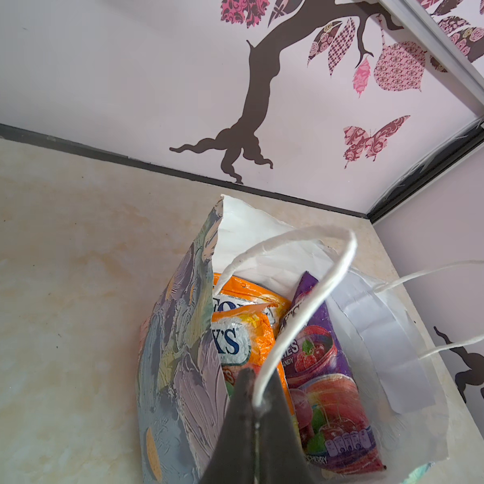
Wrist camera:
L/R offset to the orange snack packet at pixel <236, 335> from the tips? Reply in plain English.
The off-center distance of the orange snack packet at pixel <236, 335> from the gripper centerline is 1.3 cm to the left.
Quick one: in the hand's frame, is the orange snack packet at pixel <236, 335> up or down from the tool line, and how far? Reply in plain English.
In gripper coordinates, the vertical correction needed to align with the orange snack packet at pixel <236, 335> is 8.2 cm down.
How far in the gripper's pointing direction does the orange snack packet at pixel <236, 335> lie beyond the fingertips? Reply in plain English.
The forward distance from the fingertips along the approach axis to the orange snack packet at pixel <236, 335> is 10.0 cm.
